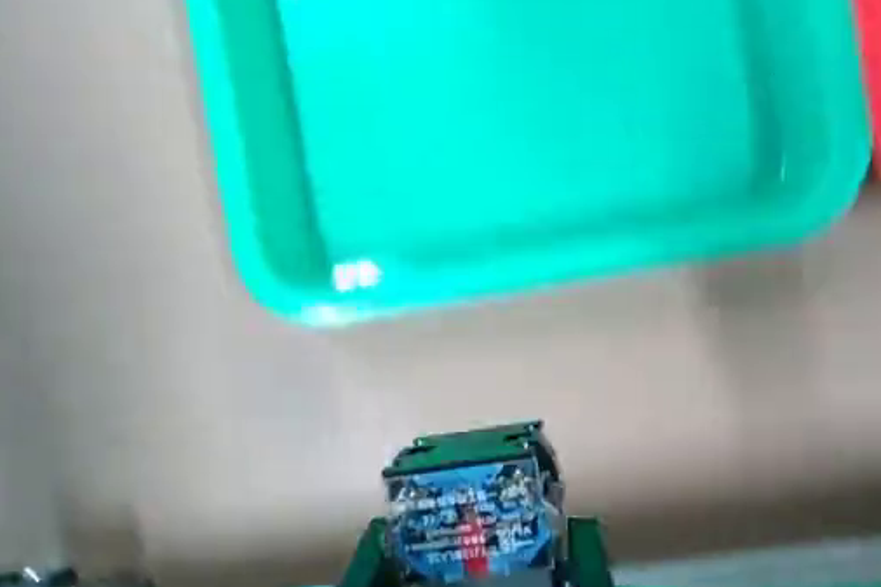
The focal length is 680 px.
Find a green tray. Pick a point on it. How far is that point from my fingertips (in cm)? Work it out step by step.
Where the fingertips would meet: pixel (489, 546), depth ~ 15.6 cm
Green tray: pixel (476, 93), depth ~ 30.2 cm
Forward = object depth - fingertip depth = 30.2 - 15.6 = 14.6 cm
Right of the fingertips ~ -1.4 cm
Down from the fingertips ~ -15.2 cm
Total distance = sqrt(forward**2 + right**2 + down**2) = sqrt(14.6**2 + (-1.4)**2 + (-15.2)**2) = 21.1 cm
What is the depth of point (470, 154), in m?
0.30
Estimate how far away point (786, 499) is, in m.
0.29
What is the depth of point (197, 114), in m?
0.33
